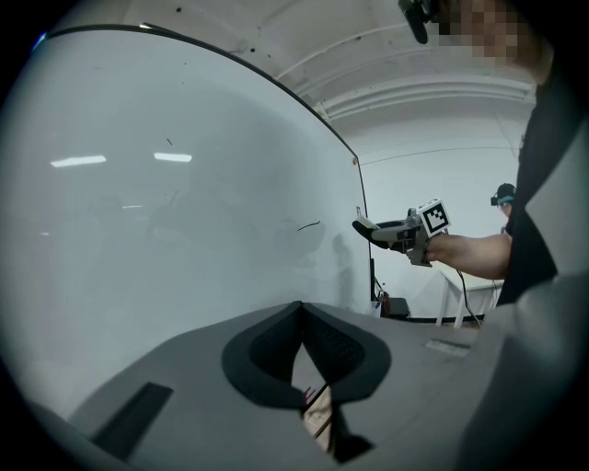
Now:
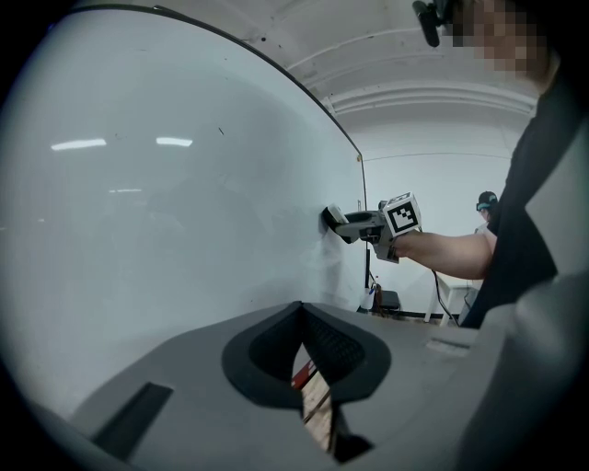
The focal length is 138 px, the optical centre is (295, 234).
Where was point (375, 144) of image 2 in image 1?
[371, 147]
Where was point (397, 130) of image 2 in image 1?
[392, 131]
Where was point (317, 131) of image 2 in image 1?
[301, 132]
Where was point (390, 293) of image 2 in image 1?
[399, 301]
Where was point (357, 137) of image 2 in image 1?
[353, 141]
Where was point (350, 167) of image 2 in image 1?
[348, 174]
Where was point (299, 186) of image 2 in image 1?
[278, 197]
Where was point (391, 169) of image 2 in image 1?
[390, 171]
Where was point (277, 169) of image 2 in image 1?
[246, 179]
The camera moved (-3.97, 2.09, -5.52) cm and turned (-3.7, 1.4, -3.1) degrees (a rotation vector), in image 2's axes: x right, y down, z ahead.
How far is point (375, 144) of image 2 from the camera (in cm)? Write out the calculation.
Match in image 1: (371, 147)
Lens distortion: too large to triangulate
Estimated depth: about 158.1 cm
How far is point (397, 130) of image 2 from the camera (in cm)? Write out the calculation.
Match in image 1: (392, 131)
Lens distortion: too large to triangulate
Estimated depth: about 138.4 cm
